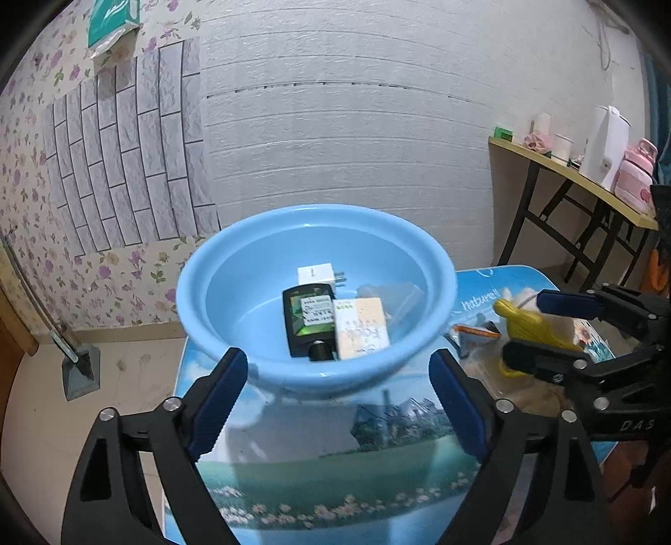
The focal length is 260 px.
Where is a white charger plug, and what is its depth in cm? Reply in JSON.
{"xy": [317, 274], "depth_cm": 31.9}
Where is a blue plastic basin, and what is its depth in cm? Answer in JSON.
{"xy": [218, 268], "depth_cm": 25.4}
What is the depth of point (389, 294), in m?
0.255
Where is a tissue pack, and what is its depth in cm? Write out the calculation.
Position in the image: (360, 329)
Endpoints: (335, 330), (386, 324)
Apparent span = sqrt((386 - 335)^2 + (330 - 324)^2) = 51 px
Real span: about 4.7 cm
Distance = focal length * real span / apparent span = 260 * 4.7 / 51 = 24.0 cm
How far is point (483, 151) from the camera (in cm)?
69.5
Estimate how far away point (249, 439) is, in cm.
17.9
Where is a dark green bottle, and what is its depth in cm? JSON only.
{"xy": [308, 318], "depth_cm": 26.1}
